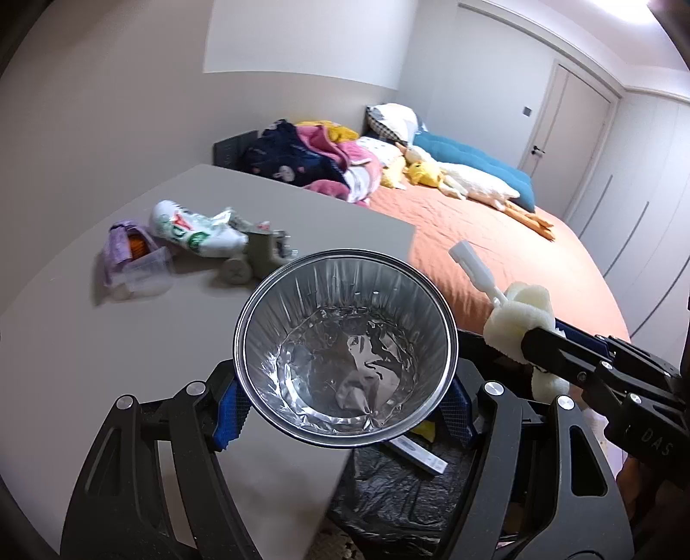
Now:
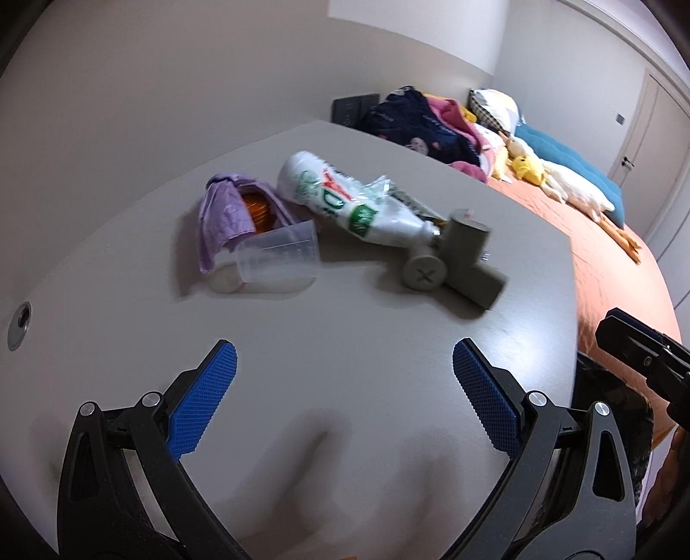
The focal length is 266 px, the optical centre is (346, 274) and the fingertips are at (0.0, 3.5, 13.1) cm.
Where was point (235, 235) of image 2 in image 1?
[119, 261]
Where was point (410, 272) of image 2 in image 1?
[226, 272]
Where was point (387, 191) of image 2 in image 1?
[228, 218]
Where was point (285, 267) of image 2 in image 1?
[154, 279]
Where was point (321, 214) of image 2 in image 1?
[173, 242]
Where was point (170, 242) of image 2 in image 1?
[91, 270]
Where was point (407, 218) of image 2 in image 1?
[228, 235]
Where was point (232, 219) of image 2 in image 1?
[119, 252]
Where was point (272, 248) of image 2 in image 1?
[140, 267]
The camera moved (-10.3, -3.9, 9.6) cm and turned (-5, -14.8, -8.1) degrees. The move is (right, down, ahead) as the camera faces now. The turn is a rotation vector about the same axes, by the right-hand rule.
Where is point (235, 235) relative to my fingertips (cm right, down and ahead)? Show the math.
In image 1: (119, 261)
Lens distortion: too large to triangulate
Estimated depth: about 16.1 cm
Right of the camera: about -7.2 cm
Down from the camera: about -2.5 cm
Offset = (right, down, depth) - fingertips = (-7.2, -2.5, 16.1) - (0.0, 3.5, 13.1) = (-7.2, -6.0, 3.0) cm
Is that point where the fingertips would close? no
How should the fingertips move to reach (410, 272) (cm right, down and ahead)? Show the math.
In image 1: (226, 272)
Lens distortion: too large to triangulate
Estimated depth: about 19.7 cm
Right of the camera: about 4.9 cm
Down from the camera: about -0.2 cm
Offset = (right, down, depth) - fingertips = (4.9, -0.2, 19.7) - (0.0, 3.5, 13.1) = (4.9, -3.7, 6.6) cm
Is that point where the fingertips would close? no
